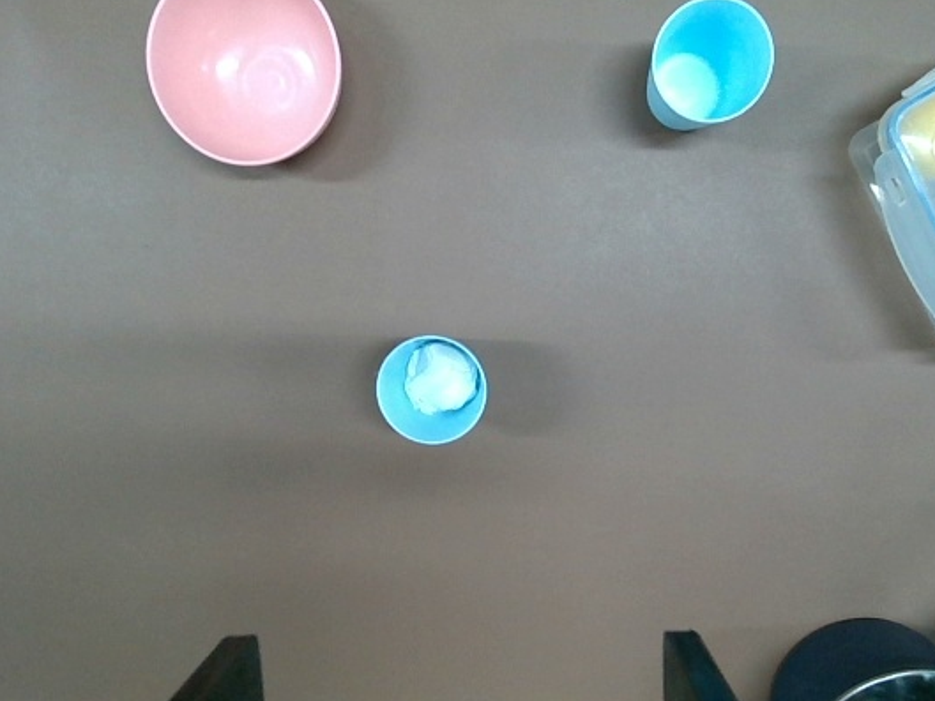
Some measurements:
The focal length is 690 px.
To bring the tool in line with the patched cup located at <432, 392>, nudge it left.
In the tool frame, the patched cup located at <432, 392>'s up/down displacement from the approach line is 0.6 inches up.
The forward offset of the patched cup located at <432, 392> from the gripper's fingertips along the gripper's pointing direction is 15.2 inches.
